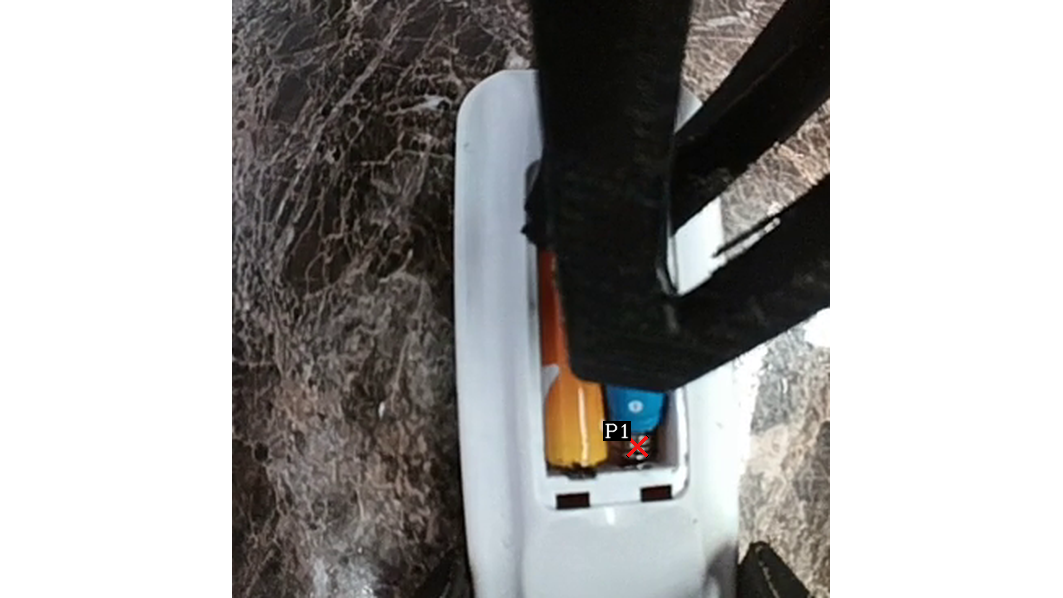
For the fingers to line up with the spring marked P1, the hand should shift 0.004 m to the right.
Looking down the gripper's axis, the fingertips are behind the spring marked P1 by 0.008 m.
